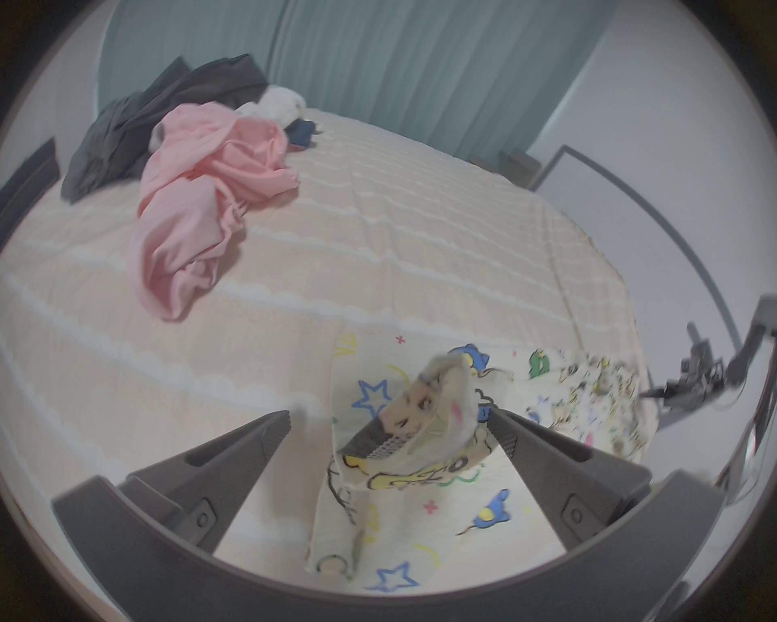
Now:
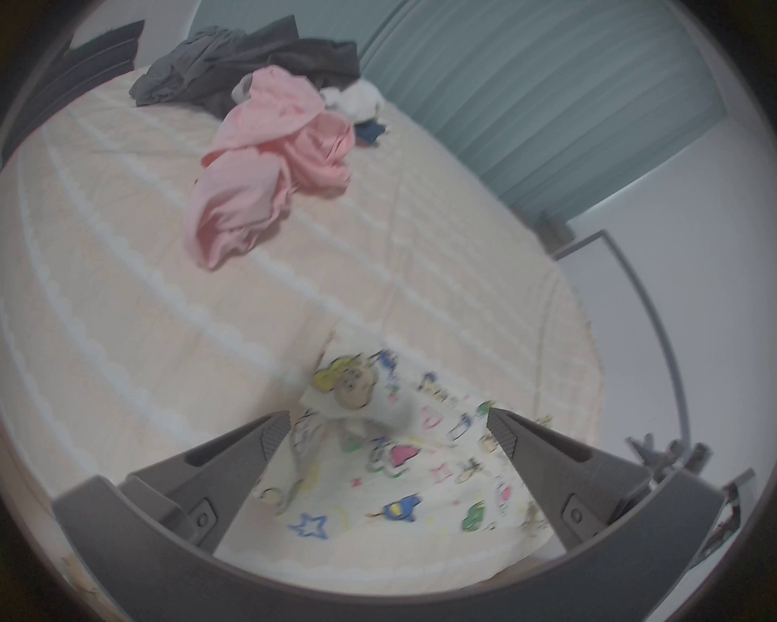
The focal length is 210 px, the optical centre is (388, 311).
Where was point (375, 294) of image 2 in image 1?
[369, 281]
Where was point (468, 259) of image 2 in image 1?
[451, 216]
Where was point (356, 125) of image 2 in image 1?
[284, 130]
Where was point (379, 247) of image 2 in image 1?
[355, 232]
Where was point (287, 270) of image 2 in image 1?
[261, 290]
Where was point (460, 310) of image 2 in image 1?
[466, 267]
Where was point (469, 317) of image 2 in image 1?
[479, 271]
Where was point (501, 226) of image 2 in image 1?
[469, 178]
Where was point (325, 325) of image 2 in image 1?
[325, 334]
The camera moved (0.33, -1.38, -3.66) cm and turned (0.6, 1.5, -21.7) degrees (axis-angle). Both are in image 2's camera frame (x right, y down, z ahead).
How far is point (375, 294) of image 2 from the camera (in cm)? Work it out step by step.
In image 1: (369, 281)
Lens distortion: small
Without the rotation = (369, 281) rotated by (-0.6, -1.5, 21.7) degrees = (376, 277)
Shift in y = 277 - 294 = -17 px
Pixels from centre = 277 - 311 = -34 px
Depth = (focal length * move down - pixels from centre * move ahead) / shift = (210 * (-1.38) - (-34) * (-3.66)) / (-17) = (-289.8 - 124.44) / (-17) = -414.24 / (-17) = 24.4 cm
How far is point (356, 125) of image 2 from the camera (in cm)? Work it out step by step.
In image 1: (284, 130)
Lens distortion: too large to triangulate
Depth by eye ≈ 32.3 cm
